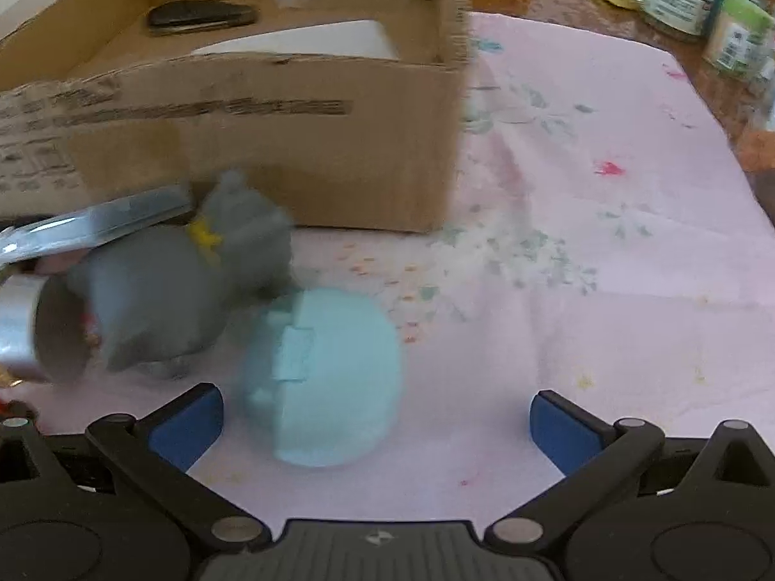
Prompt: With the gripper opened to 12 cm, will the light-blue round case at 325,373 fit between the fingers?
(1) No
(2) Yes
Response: (2)

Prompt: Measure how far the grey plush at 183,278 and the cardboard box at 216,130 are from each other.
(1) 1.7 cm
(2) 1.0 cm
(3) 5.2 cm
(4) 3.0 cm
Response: (3)

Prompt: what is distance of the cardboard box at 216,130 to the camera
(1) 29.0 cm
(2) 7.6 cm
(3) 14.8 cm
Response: (3)

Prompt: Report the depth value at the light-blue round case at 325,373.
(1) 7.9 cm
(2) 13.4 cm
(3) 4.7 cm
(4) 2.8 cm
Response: (2)

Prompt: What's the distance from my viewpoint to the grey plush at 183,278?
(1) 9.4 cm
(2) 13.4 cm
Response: (2)

